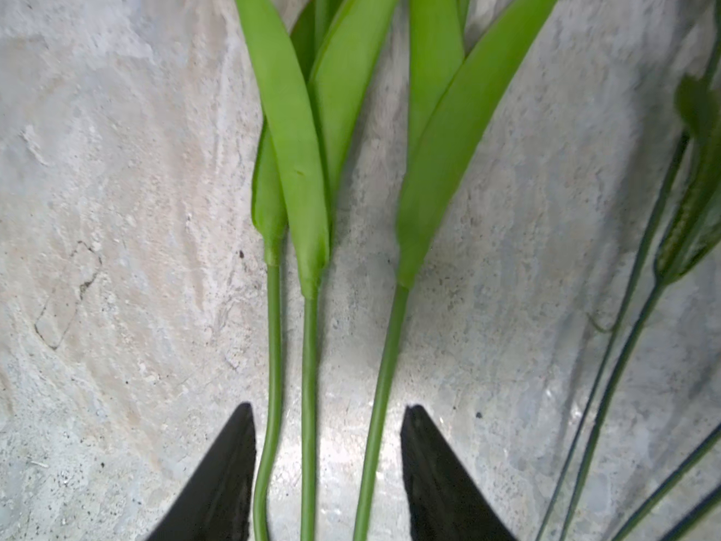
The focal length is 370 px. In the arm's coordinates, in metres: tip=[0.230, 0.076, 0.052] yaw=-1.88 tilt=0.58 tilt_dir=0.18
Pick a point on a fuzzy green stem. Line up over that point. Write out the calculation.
Fuzzy green stem: at (392, 342)
Spot straight below the gripper: (363, 362)
Error right in the picture: about 0.011 m
Error up in the picture: about 0.008 m
Picture right, in the arm's axes = (cos(yaw), sin(yaw)) = (cos(-1.88), sin(-1.88)) = (-0.304, -0.953)
Picture up, in the arm's axes = (-sin(yaw), cos(yaw)) = (0.953, -0.304)
Move = error right * picture right + error up * picture up = 0.011 * (-0.304, -0.953) + 0.008 * (0.953, -0.304) = (0.004, -0.013) m
New position = tip + move = (0.230, 0.076) + (0.004, -0.013) = (0.234, 0.063) m
Length of the move = sqrt(0.004^2 + (-0.013)^2) = 0.014 m
Lined up already (within 0.02 m)? 0.014 < 0.02, so yes
